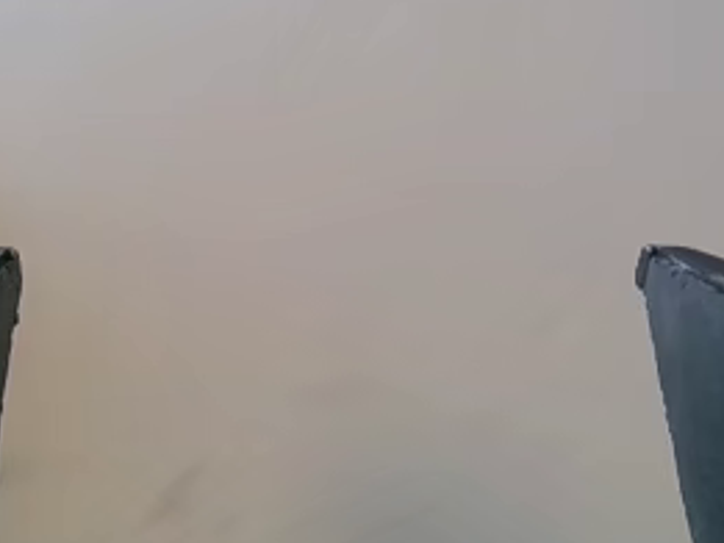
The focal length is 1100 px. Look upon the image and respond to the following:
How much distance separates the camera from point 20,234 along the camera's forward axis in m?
0.248

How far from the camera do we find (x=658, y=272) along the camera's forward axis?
125 millimetres

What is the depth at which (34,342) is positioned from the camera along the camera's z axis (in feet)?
0.762

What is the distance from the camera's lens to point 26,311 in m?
0.237

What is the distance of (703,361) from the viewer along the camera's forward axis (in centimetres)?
11.5
